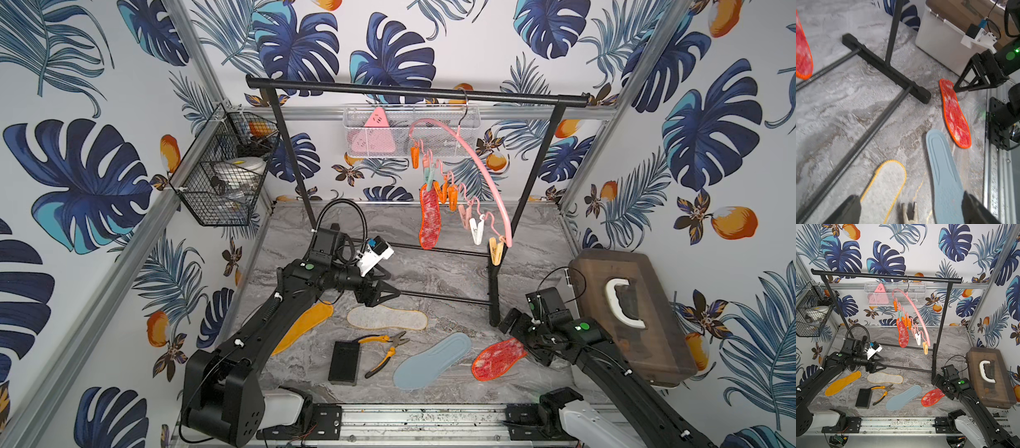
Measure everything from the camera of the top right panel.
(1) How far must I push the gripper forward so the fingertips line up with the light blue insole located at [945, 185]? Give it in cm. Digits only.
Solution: 16.8
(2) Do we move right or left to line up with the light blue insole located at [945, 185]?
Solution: right
